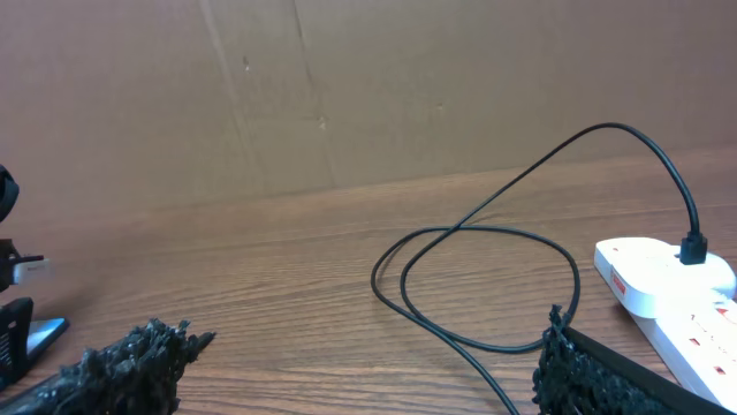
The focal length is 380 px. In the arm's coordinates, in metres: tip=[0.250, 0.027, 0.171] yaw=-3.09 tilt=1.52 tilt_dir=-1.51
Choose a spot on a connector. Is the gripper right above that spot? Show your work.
Connector: pixel (694, 243)
Spot straight below the gripper: below the picture
Offset right in the picture ≈ 0.215 m
Offset up in the picture ≈ 0.153 m
Picture right, in the arm's axes = (cos(yaw), sin(yaw)) = (cos(-3.09), sin(-3.09)) = (-0.999, -0.052)
Picture up, in the arm's axes = (-sin(yaw), cos(yaw)) = (0.052, -0.999)
Move = offset right × picture right + offset up × picture up = 0.215 × (-0.999, -0.052) + 0.153 × (0.052, -0.999) = (-0.207, -0.164) m
Target = tip + move = (0.250, 0.027) + (-0.207, -0.164) = (0.043, -0.137) m
Length of the move = √((-0.207)² + (-0.164)²) = 0.264 m
Lined up (within 0.02 m)? 0.264 ≥ 0.02, so no
